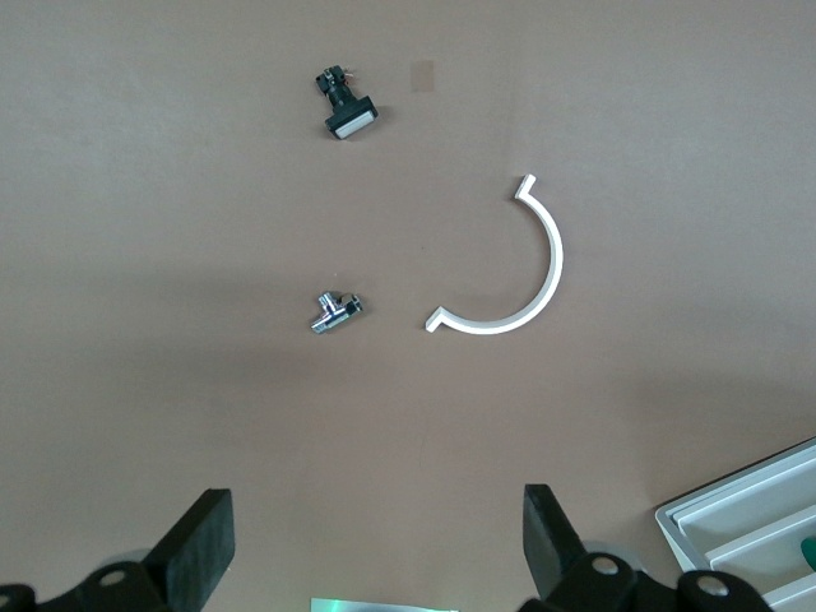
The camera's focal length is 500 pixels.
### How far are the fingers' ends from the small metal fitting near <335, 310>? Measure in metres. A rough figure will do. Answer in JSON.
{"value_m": 0.38}

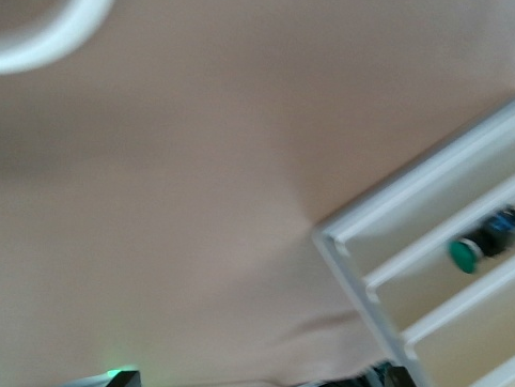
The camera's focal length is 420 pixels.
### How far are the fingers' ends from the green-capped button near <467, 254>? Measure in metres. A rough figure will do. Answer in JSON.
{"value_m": 0.31}

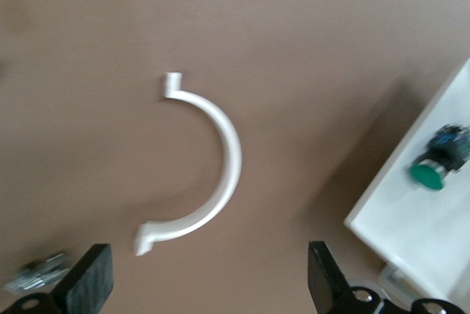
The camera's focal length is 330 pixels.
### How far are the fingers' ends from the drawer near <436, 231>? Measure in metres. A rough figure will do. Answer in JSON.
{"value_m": 0.38}

